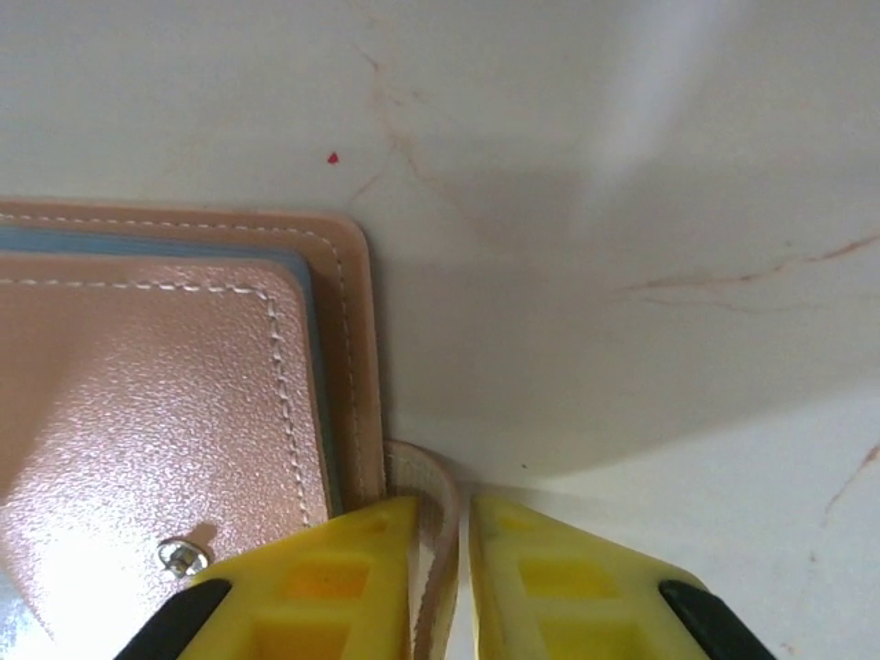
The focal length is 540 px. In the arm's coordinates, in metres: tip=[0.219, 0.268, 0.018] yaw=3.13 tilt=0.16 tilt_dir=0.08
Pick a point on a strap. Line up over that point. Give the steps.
Strap: at (417, 473)
Where the gripper would land: (445, 523)
Offset right in the picture ≈ -0.005 m
Offset up in the picture ≈ 0.009 m
Picture right, in the arm's axes = (cos(yaw), sin(yaw)) = (cos(3.13), sin(3.13)) = (-1.000, 0.012)
Picture up, in the arm's axes = (-sin(yaw), cos(yaw)) = (-0.012, -1.000)
Move = offset right × picture right + offset up × picture up = -0.005 × (-1.000, 0.012) + 0.009 × (-0.012, -1.000) = (0.005, -0.009) m
Goal = tip + move = (0.219, 0.268) + (0.005, -0.009) = (0.224, 0.259) m
Length of the move = √(0.005² + (-0.009)²) = 0.010 m
Lined up before moving (within 0.02 m)? 0.010 < 0.02, so yes
